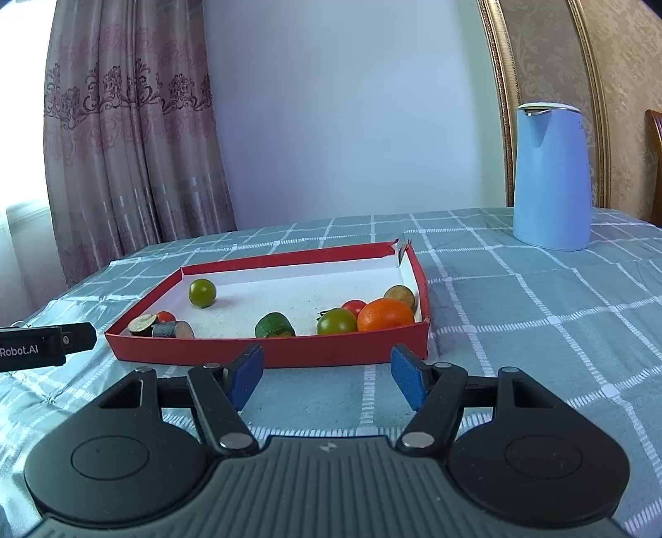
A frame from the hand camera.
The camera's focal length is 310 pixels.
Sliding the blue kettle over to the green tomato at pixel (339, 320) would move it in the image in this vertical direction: down.
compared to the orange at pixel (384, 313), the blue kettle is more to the right in this shot.
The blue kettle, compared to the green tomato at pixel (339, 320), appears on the right side in the image.
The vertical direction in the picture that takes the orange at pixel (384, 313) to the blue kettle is up.
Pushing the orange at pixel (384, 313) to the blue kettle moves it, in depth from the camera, farther
